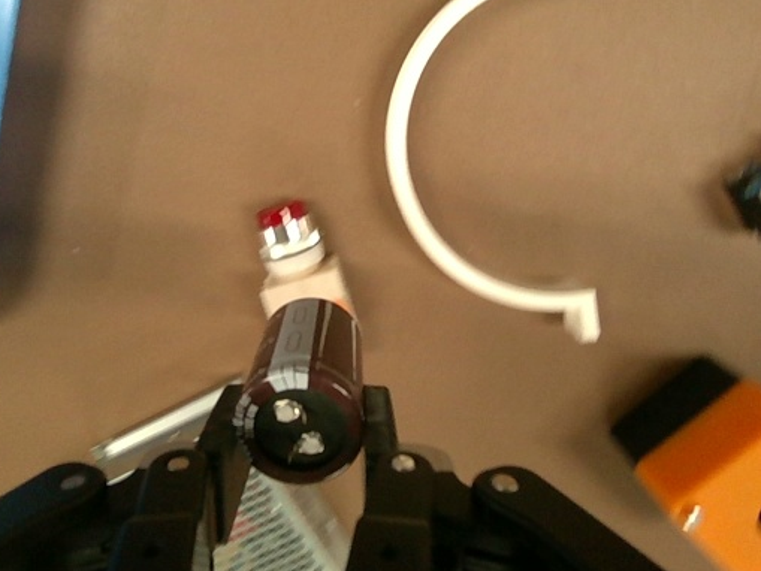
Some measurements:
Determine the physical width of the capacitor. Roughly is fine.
3 cm
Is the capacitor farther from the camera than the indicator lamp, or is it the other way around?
the indicator lamp
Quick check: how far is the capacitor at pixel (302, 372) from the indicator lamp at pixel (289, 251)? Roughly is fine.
15 cm
